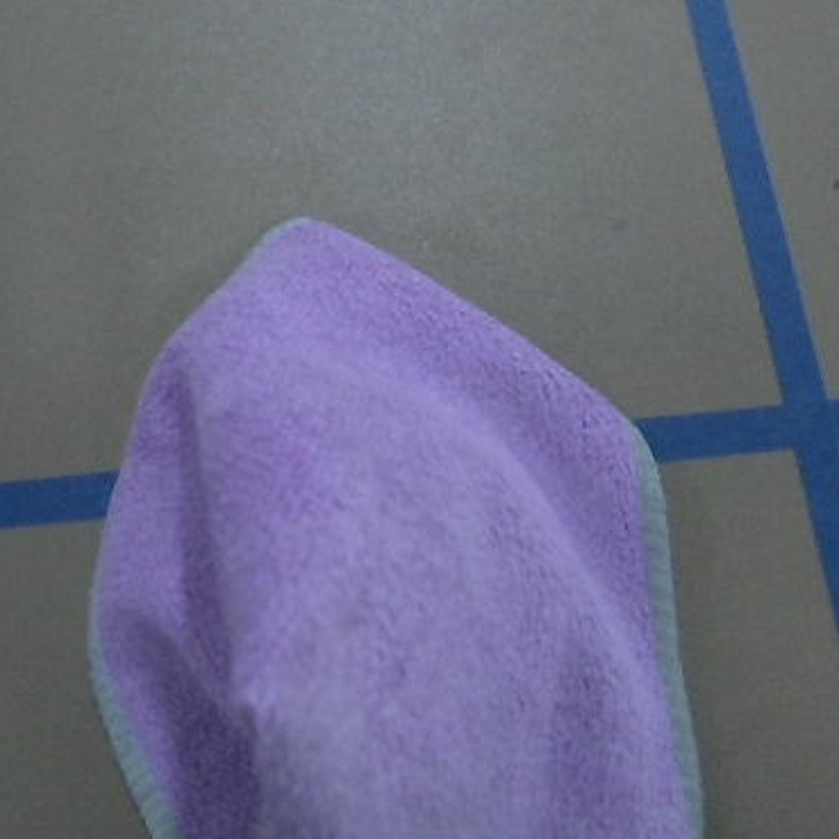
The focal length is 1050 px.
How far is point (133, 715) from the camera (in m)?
0.214
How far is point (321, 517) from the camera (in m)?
0.147
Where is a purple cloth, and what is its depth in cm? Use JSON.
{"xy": [387, 642], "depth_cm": 14.9}
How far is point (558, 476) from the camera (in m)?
0.221
